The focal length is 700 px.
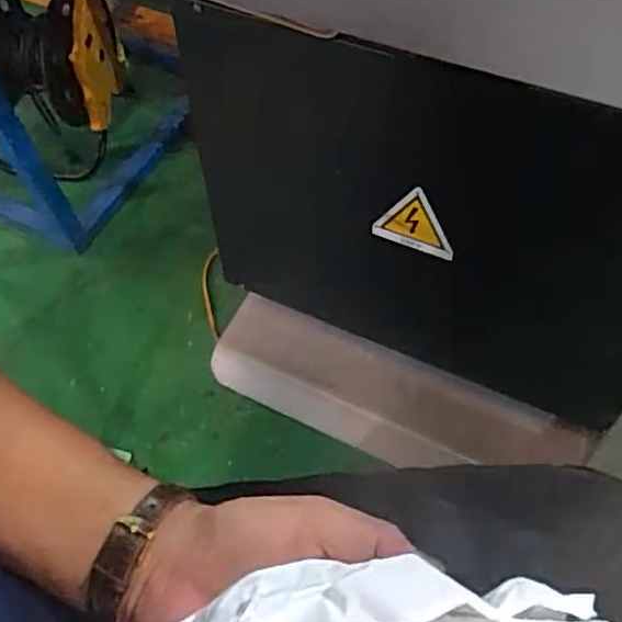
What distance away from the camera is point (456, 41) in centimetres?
25.4

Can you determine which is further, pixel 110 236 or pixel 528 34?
pixel 110 236

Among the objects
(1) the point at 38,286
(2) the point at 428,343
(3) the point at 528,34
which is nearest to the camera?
(3) the point at 528,34

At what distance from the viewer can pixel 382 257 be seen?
0.862 metres

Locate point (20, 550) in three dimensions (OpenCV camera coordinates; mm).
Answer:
(-139, 112, 360)

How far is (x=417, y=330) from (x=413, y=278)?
0.346ft

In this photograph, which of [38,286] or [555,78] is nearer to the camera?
[555,78]

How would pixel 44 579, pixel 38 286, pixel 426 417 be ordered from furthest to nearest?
pixel 38 286 → pixel 426 417 → pixel 44 579

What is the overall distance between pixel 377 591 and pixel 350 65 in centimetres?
49.8

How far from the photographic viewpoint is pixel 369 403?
1.147 meters

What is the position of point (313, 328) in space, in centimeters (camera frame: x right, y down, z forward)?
(0.5, 2.4, 117.6)

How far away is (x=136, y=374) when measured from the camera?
4.619 feet

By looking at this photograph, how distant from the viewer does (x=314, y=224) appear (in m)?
0.880

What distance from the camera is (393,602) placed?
28.1cm

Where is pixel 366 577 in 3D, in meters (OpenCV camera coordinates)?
(0.023, 0.103, 0.291)

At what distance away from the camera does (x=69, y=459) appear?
370 mm

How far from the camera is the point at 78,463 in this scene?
37.1 centimetres

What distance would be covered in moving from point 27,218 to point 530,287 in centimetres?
117.7

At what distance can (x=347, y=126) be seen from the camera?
2.388ft

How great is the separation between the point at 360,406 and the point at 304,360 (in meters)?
0.119

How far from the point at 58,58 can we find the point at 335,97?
1.162 metres

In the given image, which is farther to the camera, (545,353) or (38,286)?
(38,286)

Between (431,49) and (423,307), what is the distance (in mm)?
651
